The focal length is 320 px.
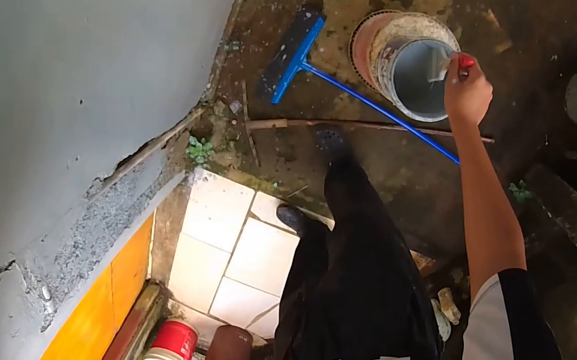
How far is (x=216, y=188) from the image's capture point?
4.757 ft

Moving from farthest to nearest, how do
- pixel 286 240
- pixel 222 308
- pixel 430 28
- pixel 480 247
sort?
pixel 222 308
pixel 286 240
pixel 430 28
pixel 480 247

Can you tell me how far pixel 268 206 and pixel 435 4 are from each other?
1.152m

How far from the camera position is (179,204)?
4.956 ft

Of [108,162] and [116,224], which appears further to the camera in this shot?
[116,224]

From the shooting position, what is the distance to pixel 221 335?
1.864m

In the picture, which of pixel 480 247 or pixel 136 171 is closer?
pixel 480 247

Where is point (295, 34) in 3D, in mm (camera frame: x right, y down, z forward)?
(26, -540, 1085)

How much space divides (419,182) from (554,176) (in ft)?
2.105

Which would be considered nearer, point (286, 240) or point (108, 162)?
point (108, 162)

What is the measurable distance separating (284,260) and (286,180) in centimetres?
40.9

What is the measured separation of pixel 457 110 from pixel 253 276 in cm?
143.0

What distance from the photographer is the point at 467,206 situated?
1.380 feet

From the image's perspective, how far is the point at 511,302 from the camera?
170.8 cm

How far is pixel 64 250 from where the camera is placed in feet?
1.828

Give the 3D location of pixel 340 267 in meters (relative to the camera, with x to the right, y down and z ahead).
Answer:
(0.109, 0.184, 0.643)

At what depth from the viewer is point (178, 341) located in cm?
181.9

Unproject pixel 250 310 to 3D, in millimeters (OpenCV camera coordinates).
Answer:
(-234, 803, 1826)

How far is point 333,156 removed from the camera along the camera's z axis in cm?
129.5

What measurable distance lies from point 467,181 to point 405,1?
905 mm

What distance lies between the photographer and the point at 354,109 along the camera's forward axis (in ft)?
4.017

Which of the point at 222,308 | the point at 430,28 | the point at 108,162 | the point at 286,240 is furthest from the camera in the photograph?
the point at 222,308

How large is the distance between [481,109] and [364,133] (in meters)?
0.805
